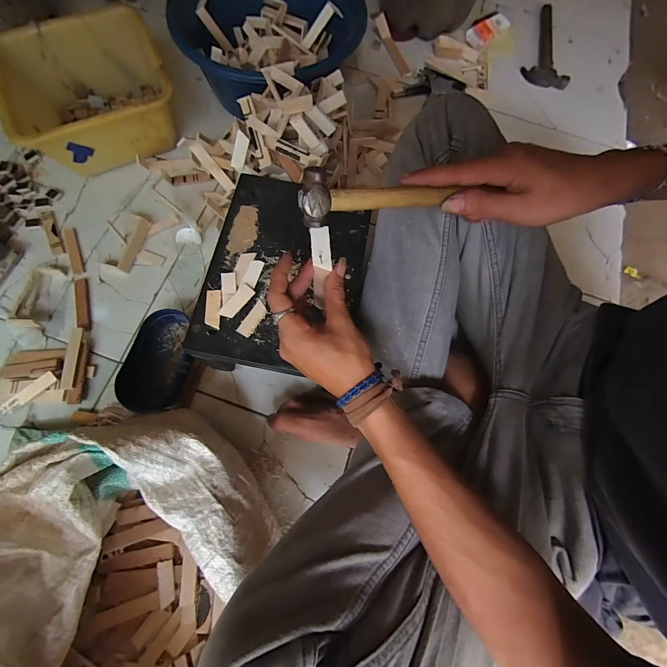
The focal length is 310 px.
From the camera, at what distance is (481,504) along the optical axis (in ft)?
0.870

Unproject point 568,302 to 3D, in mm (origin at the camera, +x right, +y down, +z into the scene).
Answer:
(302, -40, 415)

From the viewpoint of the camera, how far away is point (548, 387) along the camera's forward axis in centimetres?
36.4

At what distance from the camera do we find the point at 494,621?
0.226 m

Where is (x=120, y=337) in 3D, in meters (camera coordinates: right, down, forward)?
(-0.355, 0.006, 0.511)

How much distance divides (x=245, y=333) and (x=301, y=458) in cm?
21.9

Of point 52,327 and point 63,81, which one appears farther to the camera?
point 63,81

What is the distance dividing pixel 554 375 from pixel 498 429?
0.095m

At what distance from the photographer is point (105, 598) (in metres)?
0.396

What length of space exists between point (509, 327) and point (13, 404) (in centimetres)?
71.1

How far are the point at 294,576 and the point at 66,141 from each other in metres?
0.698

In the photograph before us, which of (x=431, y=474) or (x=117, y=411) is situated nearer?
(x=431, y=474)

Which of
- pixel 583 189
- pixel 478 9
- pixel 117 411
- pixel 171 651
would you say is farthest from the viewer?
pixel 478 9

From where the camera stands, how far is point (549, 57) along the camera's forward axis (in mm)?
769

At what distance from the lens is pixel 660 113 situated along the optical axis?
3.159 feet

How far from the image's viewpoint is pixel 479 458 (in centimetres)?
34.6

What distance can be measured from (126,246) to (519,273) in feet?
2.063

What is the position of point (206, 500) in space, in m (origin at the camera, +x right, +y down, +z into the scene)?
(-0.139, 0.182, 0.340)

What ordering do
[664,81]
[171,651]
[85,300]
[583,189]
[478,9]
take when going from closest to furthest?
[583,189] < [171,651] < [85,300] < [478,9] < [664,81]

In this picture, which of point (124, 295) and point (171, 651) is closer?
point (171, 651)

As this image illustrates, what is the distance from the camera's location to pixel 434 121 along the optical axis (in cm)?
38.4

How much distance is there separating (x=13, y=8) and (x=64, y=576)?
98.2 cm

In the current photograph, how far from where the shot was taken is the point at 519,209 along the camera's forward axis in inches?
10.90
